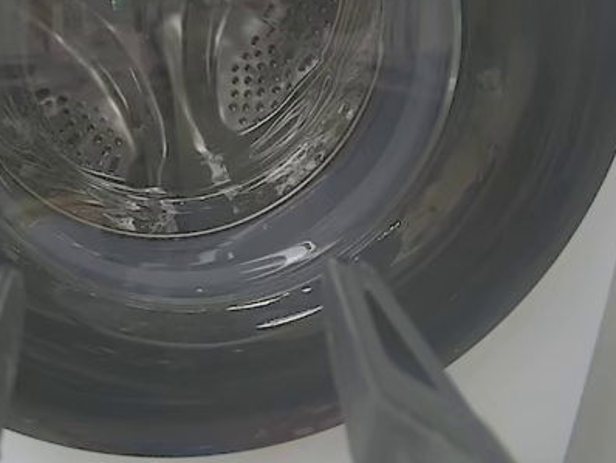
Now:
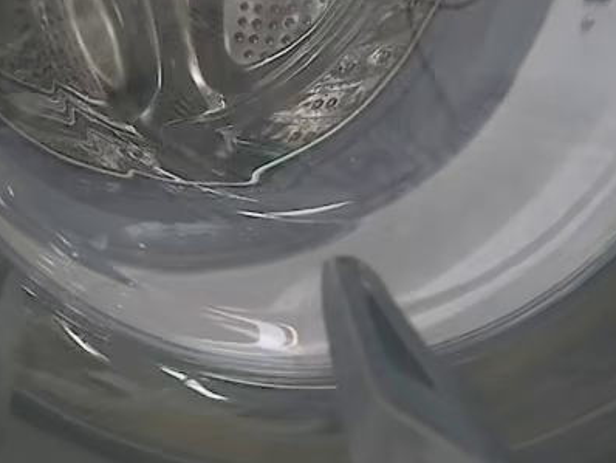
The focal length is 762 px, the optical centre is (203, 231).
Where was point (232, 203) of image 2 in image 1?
[229, 250]
